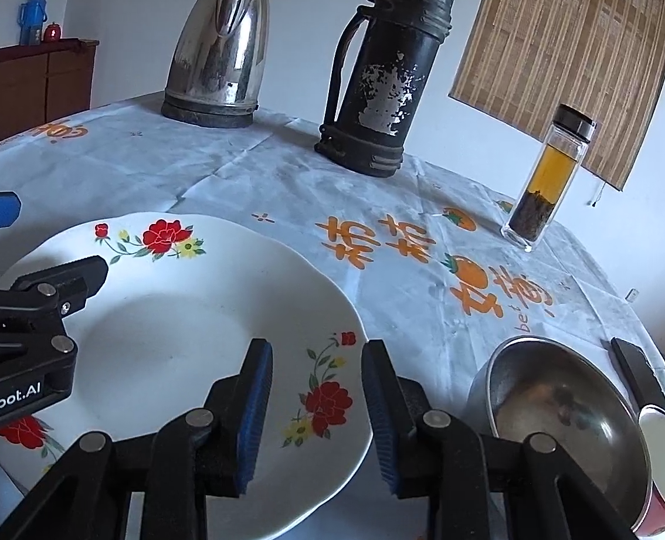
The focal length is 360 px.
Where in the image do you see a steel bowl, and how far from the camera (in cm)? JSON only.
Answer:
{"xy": [569, 409], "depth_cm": 16.6}

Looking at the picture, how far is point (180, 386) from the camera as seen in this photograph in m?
0.148

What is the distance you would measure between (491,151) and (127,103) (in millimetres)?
1680

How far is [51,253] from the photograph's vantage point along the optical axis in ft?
0.466

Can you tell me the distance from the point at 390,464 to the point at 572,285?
49.8cm

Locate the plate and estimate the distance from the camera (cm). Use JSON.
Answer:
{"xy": [170, 322], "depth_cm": 17.3}

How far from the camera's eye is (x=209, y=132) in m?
0.472

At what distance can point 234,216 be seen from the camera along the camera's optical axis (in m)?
0.304

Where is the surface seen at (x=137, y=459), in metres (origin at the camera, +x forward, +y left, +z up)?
(0.063, 0.042, -0.043)

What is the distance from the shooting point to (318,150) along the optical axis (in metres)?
0.525

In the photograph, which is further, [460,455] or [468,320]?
[468,320]

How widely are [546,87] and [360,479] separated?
195.5 centimetres

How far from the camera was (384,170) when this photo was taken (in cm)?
51.1

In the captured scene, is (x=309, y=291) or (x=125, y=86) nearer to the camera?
(x=309, y=291)

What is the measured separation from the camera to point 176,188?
0.313 metres

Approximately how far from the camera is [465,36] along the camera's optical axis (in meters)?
1.388

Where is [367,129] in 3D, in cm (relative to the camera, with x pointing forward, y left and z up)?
(47.5, -5.1, 19.5)

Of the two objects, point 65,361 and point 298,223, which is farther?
point 298,223

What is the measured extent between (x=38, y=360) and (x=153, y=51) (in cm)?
223.3
